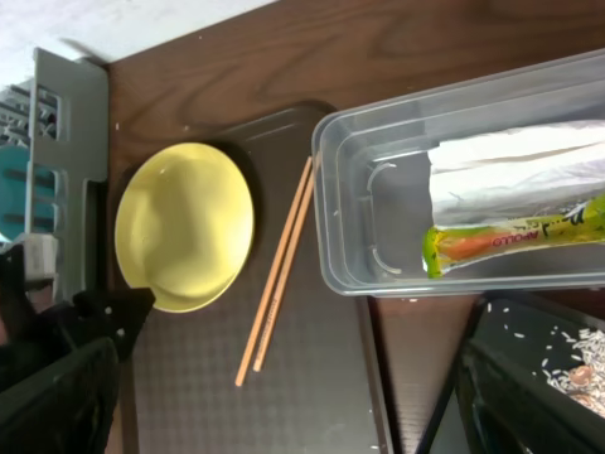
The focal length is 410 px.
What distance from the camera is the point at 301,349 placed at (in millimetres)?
390

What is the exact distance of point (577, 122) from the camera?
0.311 metres

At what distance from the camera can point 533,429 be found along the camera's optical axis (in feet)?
0.234

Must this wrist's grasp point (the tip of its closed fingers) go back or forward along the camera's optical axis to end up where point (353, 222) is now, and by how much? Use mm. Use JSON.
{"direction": "forward", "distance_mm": 256}

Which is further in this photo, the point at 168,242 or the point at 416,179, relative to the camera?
the point at 168,242

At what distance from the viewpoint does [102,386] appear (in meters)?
0.089

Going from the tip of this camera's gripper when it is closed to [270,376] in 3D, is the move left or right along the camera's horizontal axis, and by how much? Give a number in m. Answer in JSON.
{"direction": "left", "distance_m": 0.027}

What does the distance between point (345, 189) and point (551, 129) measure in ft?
0.524

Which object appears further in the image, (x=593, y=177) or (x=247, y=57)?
(x=247, y=57)

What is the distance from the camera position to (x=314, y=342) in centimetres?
38.6

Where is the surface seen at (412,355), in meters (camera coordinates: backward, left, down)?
(-0.357, -0.094, 0.110)

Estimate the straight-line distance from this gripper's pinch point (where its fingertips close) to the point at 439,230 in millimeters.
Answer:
261

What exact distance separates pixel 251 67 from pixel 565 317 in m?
0.384

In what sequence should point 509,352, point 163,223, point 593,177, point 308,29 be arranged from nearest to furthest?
1. point 593,177
2. point 509,352
3. point 308,29
4. point 163,223

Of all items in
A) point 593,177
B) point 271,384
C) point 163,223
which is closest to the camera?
point 593,177

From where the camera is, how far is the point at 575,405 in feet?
0.219

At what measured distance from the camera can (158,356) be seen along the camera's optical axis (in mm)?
451

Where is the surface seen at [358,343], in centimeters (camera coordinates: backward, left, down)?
(-37.1, -5.0, 10.5)

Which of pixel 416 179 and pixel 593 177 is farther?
pixel 416 179

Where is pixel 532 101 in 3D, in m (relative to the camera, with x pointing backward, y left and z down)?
(-0.311, -0.171, -0.093)

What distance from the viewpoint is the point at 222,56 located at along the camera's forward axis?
47.5cm

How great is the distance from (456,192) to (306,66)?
208 millimetres

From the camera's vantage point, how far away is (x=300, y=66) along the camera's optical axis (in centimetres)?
43.5

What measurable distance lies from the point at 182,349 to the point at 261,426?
0.118 m

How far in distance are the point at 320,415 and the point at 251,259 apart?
0.163 meters

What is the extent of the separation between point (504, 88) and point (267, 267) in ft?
0.840

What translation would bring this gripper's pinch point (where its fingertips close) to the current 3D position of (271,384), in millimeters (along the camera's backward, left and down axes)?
(-302, 26, 118)
